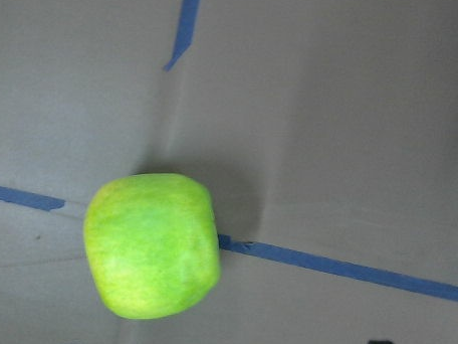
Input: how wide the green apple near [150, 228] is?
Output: My estimate is 69 mm.
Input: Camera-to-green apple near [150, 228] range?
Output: Estimated at 238 mm.
